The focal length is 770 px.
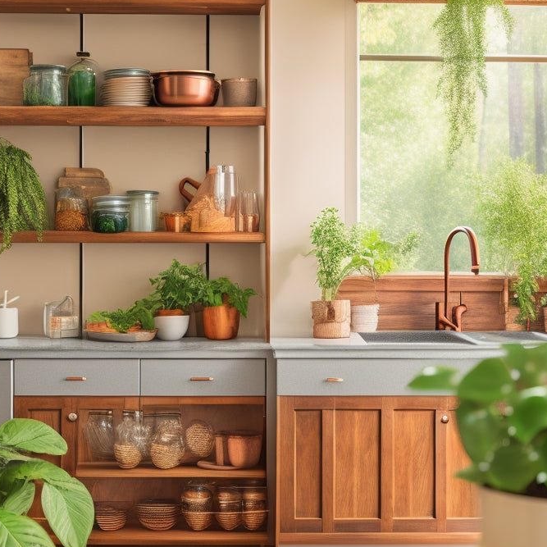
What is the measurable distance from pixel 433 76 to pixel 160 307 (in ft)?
5.87

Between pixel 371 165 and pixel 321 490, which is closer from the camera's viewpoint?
pixel 321 490

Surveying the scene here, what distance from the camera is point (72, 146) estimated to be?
3.80 metres

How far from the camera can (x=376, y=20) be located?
3822mm

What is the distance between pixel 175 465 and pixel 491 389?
291 cm

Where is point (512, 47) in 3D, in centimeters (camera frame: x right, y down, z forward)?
(122, -115, 388)

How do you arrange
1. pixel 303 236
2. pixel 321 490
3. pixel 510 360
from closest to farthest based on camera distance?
pixel 510 360, pixel 321 490, pixel 303 236

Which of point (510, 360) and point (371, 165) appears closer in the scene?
point (510, 360)

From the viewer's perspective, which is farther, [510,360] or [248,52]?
[248,52]

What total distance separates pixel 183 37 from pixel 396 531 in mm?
2502

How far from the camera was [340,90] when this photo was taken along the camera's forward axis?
3.75m

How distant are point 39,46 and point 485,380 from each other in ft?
12.2

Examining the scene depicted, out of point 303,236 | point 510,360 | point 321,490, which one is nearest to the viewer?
point 510,360

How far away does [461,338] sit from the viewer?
3.46 m

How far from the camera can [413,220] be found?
389cm

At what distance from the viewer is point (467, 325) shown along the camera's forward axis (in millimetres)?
3815

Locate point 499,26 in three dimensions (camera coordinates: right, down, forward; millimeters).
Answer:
(1128, -1231, 3786)

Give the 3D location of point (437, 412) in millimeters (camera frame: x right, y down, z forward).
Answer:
(680, 575, 3170)

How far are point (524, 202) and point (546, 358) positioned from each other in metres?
3.37

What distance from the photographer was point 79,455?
326 cm

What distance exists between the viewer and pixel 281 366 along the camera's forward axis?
3162 mm

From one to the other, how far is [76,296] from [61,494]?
130 cm

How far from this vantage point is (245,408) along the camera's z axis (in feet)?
10.8
